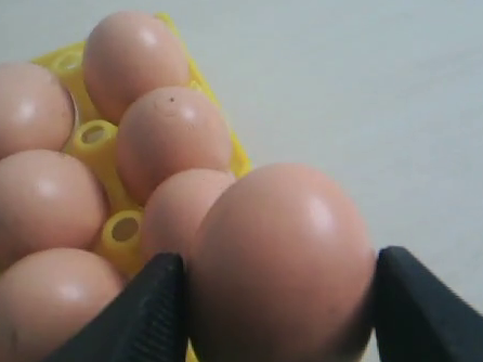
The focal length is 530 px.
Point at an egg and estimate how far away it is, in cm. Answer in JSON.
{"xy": [276, 337], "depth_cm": 9.8}
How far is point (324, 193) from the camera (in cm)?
10.8
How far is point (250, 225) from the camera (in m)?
0.102
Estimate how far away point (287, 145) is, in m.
0.256
